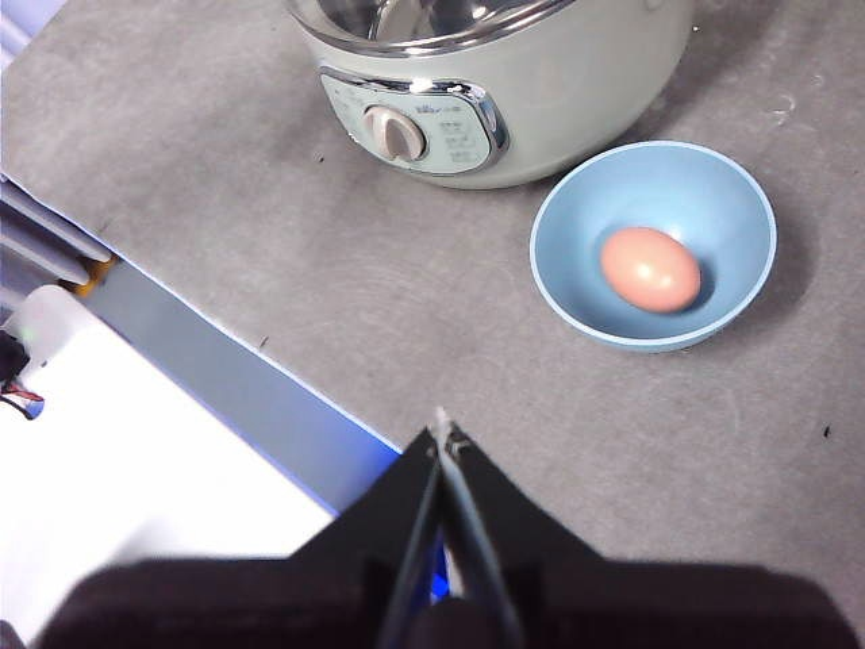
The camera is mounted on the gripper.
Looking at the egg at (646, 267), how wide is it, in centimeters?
About 5.6 centimeters across.

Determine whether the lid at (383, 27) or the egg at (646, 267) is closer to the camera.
The egg is closest.

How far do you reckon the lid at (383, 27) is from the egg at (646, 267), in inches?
Close to 9.9 inches.

